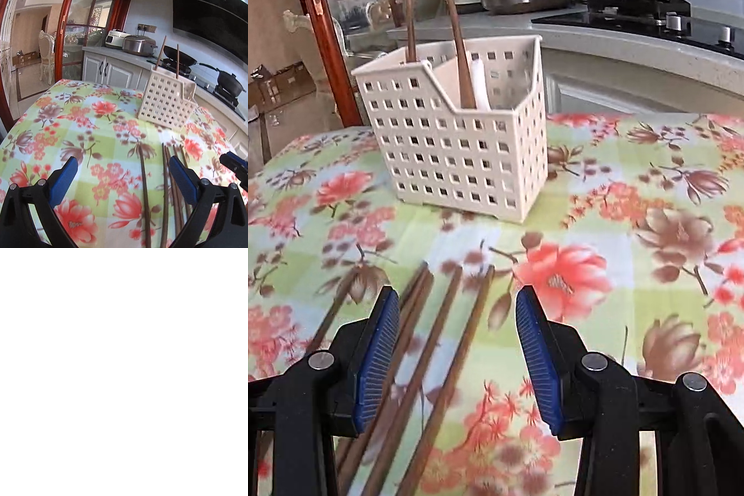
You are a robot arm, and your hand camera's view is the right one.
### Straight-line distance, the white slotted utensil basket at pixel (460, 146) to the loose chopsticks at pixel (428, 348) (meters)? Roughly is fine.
Around 0.16 meters

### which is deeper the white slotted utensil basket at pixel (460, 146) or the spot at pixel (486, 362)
The white slotted utensil basket at pixel (460, 146)

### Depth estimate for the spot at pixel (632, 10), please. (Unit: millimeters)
Around 616 millimeters

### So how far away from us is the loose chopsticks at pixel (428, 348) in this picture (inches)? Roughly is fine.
Around 9 inches

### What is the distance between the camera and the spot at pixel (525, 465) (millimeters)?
Around 162 millimeters

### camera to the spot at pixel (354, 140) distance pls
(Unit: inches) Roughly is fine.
Around 20 inches

